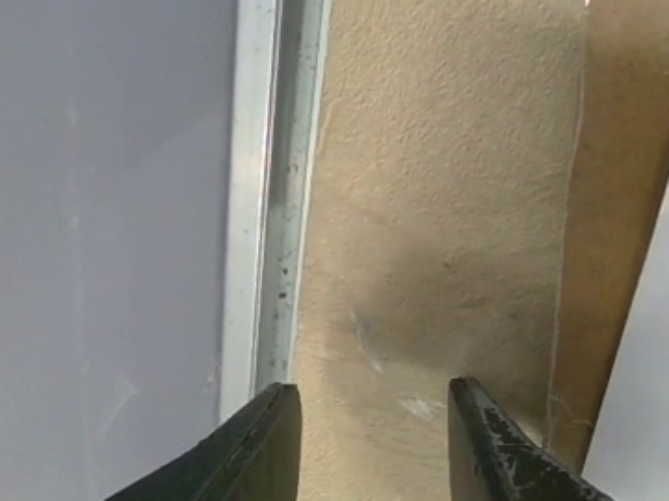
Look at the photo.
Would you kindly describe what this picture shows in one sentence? It shows a close view of a tan textured surface with a pale metal strip and a smooth grey area to its left, a brown strip and a whitish panel to its right, and two black gripper fingers at the bottom.
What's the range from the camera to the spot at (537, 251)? 12.8 cm.
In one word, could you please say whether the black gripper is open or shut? Open
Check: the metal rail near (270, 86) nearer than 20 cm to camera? Yes.
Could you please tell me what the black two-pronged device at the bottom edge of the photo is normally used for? It is normally used for gripping and picking up objects.
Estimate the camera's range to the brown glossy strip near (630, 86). 10.9 cm.
